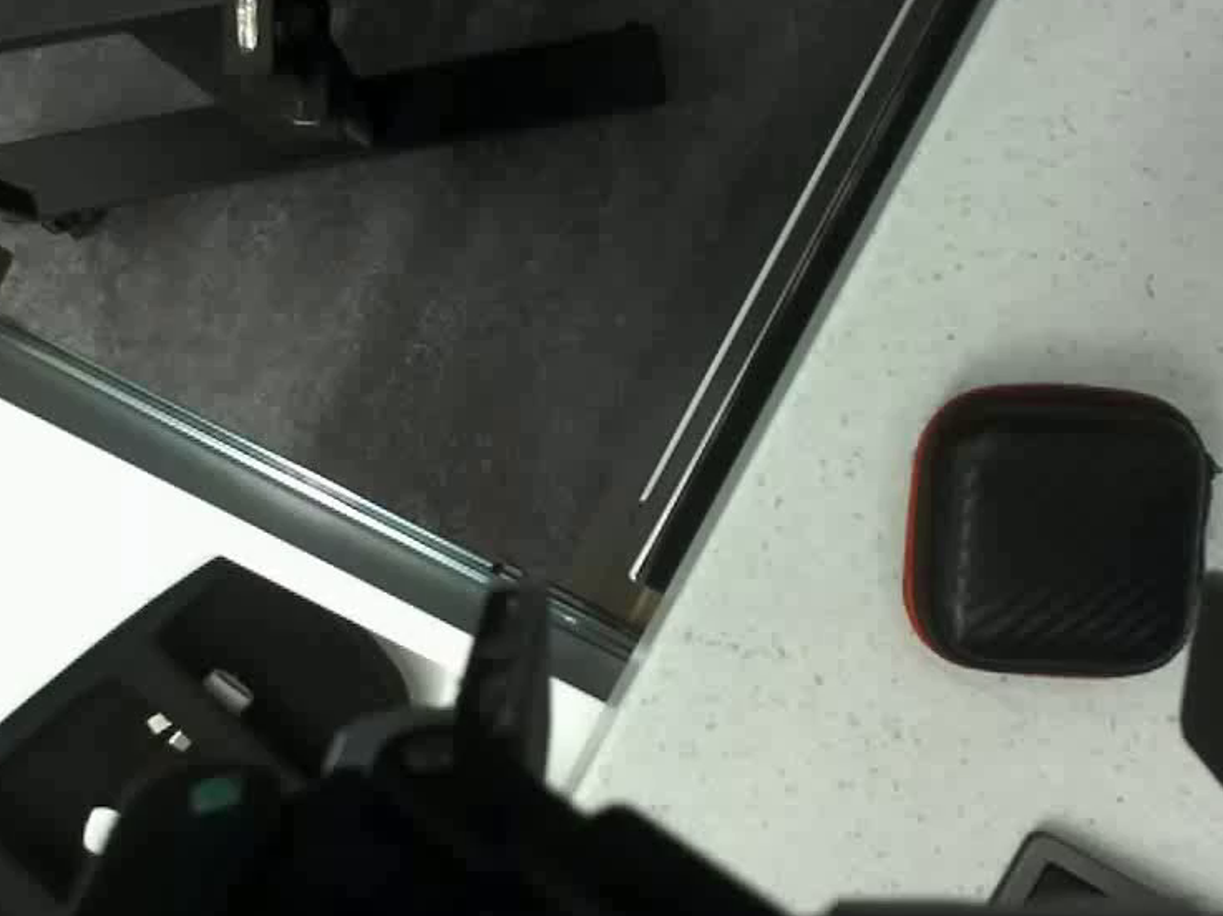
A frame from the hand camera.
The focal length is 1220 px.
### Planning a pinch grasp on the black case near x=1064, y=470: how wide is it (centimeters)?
That'd be about 7.0 cm.

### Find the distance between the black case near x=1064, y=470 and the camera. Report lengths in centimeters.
It's roughly 29.4 cm from the lens.

